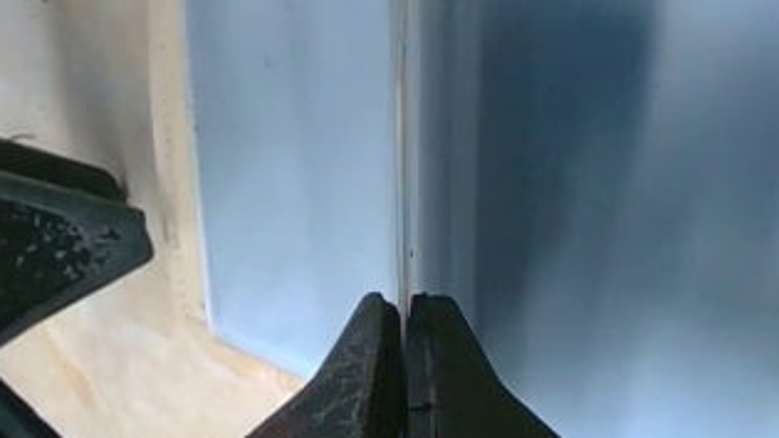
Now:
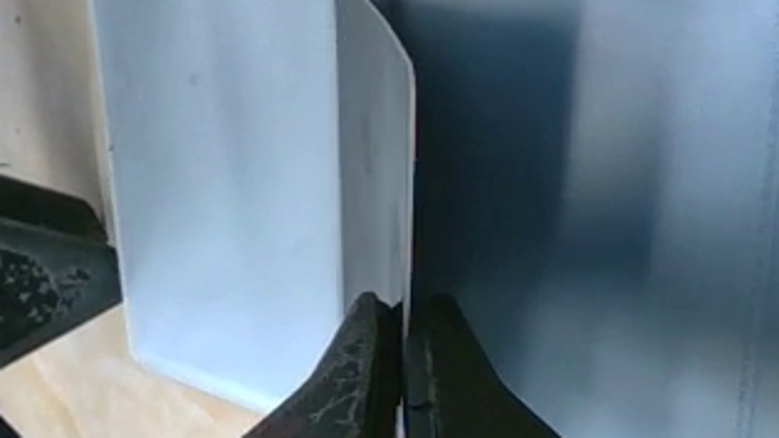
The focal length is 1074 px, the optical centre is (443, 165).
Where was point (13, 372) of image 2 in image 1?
[38, 335]
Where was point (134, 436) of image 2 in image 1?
[153, 399]
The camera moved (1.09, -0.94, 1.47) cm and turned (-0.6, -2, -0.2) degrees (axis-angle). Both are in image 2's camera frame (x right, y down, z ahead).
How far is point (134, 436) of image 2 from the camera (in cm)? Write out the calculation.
In image 1: (153, 399)
Lens distortion: small
Corrected for the turn = (153, 399) rotated by (0.6, 2, 0.2) degrees = (193, 384)
Parallax in x = 193 − 134 = 59 px
Pixels from centre = 193 − 443 = -250 px
Depth = (focal length × move right − pixels from centre × move ahead) / parallax = (1074 × 1.09 − (-250) × 1.47) / 59 = (1170.66 − (-367.5)) / 59 = 1538.16 / 59 = 26.1 cm
